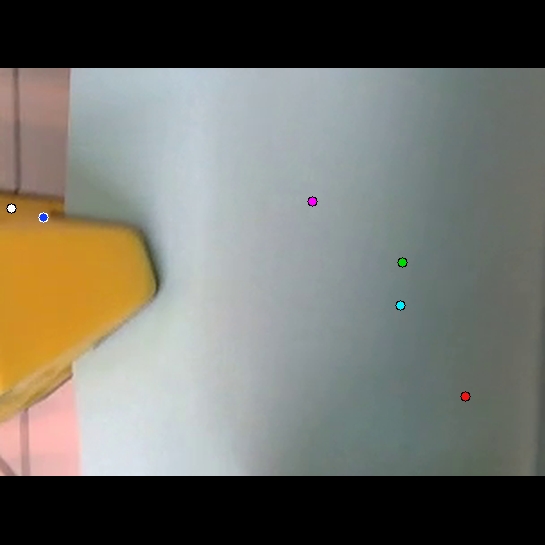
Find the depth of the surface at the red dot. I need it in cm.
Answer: ~11.3 cm.
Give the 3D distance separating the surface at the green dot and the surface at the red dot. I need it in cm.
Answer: ~2.4 cm.
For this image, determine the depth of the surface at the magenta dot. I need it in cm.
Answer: ~12.5 cm.
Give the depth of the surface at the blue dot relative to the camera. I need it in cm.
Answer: ~15.1 cm.
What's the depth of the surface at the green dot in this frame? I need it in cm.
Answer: ~11.6 cm.
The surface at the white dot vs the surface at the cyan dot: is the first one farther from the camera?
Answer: Yes.
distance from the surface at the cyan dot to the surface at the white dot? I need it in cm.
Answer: ~9.1 cm.
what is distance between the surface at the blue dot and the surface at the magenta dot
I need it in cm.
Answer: ~6.0 cm.
